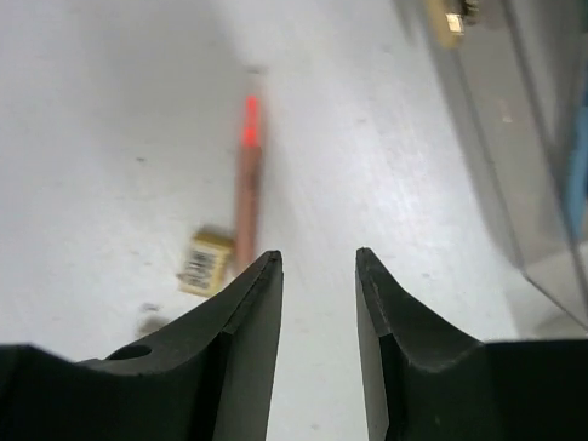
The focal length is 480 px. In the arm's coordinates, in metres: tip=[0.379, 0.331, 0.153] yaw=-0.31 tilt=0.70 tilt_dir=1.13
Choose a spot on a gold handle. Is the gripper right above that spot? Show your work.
Gold handle: at (450, 0)
Going straight down, the gripper lands at: (304, 194)
Offset right in the picture ≈ 0.065 m
Offset up in the picture ≈ 0.093 m
Picture right, in the arm's axes = (cos(yaw), sin(yaw)) = (cos(-0.31), sin(-0.31)) = (0.952, -0.305)
Picture up, in the arm's axes = (-sin(yaw), cos(yaw)) = (0.305, 0.952)
Move = offset right × picture right + offset up × picture up = 0.065 × (0.952, -0.305) + 0.093 × (0.305, 0.952) = (0.090, 0.069) m
Goal = tip + move = (0.379, 0.331) + (0.090, 0.069) = (0.469, 0.400) m
Distance to move = √(0.090² + 0.069²) = 0.113 m
Lined up (within 0.02 m)? 0.113 ≥ 0.02, so no
